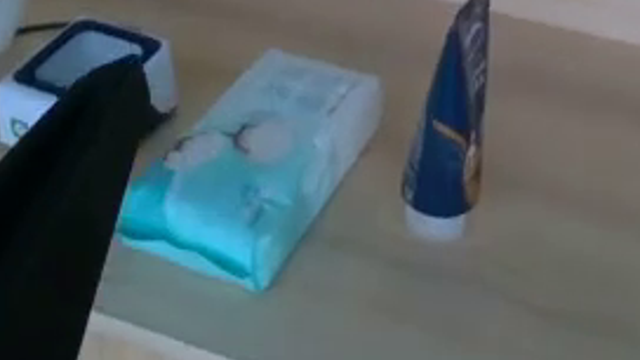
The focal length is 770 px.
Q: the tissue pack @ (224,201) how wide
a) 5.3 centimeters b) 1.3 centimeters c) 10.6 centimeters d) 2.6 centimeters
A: c
